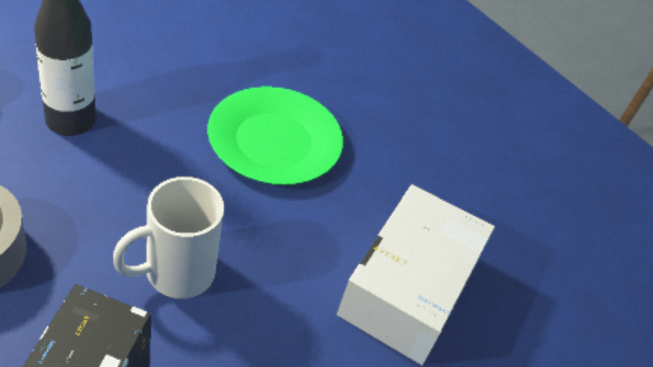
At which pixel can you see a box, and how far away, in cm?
[414,274], 73.6 cm

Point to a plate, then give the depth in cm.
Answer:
(275, 135), 90.5 cm

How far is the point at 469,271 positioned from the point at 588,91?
186.2 cm

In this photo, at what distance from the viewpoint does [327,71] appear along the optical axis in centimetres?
100.5

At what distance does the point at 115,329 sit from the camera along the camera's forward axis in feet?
1.620

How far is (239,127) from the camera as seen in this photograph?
2.960 ft

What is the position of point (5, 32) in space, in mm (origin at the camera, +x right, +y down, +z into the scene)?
(-422, -199, 946)

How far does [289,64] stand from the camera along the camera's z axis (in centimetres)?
100.2

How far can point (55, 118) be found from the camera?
2.721 ft

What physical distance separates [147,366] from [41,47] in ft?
1.253

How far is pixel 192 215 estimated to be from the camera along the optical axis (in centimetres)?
74.7

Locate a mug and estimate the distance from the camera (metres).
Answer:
(177,252), 0.683 metres

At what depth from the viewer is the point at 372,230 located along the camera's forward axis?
0.842m

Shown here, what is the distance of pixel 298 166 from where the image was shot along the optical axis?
34.35 inches

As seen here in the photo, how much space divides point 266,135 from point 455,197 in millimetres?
228

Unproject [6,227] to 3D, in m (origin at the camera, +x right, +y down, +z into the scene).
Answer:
(-0.305, 0.043, 0.696)

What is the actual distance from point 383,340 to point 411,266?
77 millimetres
